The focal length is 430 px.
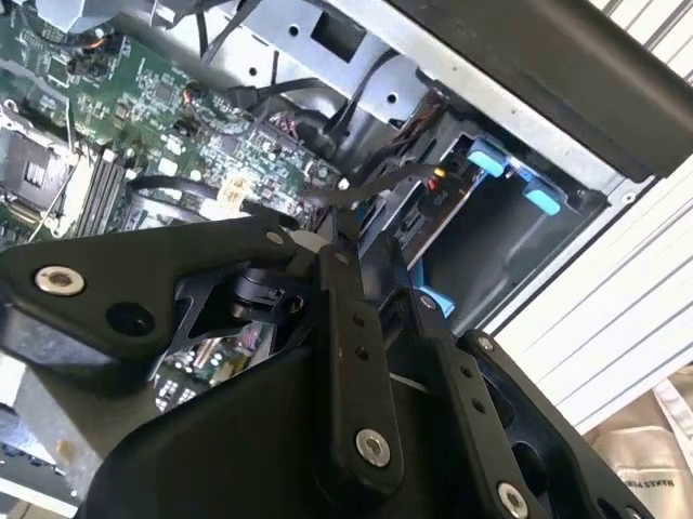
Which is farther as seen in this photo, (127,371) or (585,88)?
(585,88)

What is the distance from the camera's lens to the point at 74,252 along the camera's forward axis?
73 mm

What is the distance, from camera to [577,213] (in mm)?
194

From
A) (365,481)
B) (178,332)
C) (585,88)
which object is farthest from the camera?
(585,88)

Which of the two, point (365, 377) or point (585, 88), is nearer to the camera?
point (365, 377)

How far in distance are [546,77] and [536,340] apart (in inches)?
12.53

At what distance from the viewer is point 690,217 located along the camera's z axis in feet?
1.124

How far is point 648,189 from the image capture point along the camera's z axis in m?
0.172

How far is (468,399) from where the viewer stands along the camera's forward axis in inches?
3.21

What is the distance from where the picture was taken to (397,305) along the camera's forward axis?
0.393ft

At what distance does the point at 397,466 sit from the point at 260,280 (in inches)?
2.17

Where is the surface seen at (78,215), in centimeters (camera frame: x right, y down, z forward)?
(-23.0, -3.7, 36.7)

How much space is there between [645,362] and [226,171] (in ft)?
1.419

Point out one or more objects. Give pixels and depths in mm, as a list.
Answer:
- motherboard (162,107): 321 mm

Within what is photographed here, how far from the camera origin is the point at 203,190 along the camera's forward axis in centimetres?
21.8

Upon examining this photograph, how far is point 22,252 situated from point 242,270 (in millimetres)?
43

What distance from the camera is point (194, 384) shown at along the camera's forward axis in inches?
17.65

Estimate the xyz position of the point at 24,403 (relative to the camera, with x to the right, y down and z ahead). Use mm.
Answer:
(-50, 23, 67)
